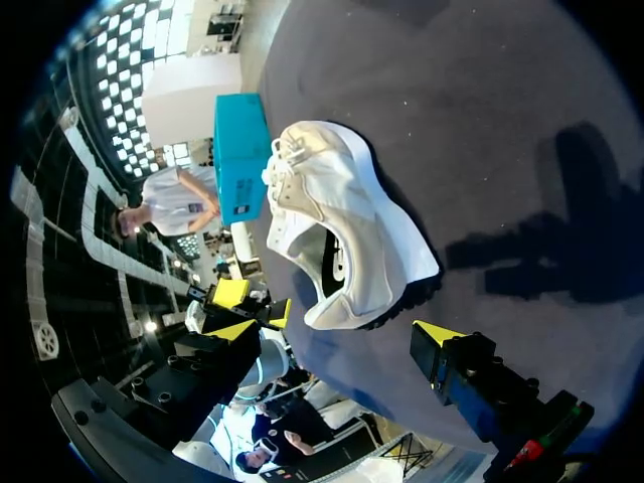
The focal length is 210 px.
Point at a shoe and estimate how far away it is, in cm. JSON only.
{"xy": [318, 196], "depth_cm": 17.5}
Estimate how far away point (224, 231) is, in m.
6.79
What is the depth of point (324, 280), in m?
0.21
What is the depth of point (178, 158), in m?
4.92
